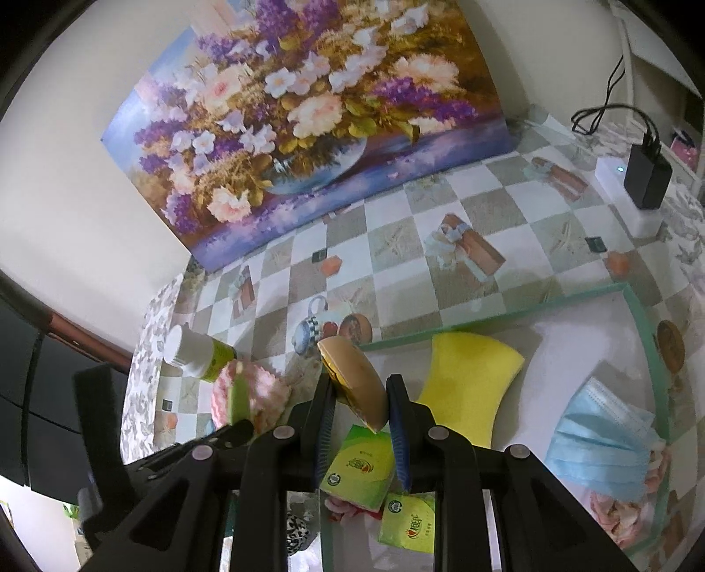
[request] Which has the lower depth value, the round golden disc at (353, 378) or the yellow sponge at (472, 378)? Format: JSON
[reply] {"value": "round golden disc"}
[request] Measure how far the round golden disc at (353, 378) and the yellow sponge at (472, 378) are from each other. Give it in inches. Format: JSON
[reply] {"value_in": 4.6}
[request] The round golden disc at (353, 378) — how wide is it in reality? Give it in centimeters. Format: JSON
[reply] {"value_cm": 1.7}
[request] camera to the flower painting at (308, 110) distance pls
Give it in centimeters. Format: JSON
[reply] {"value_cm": 28.0}
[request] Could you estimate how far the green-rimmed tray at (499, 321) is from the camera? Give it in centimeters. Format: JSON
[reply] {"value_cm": 20.3}
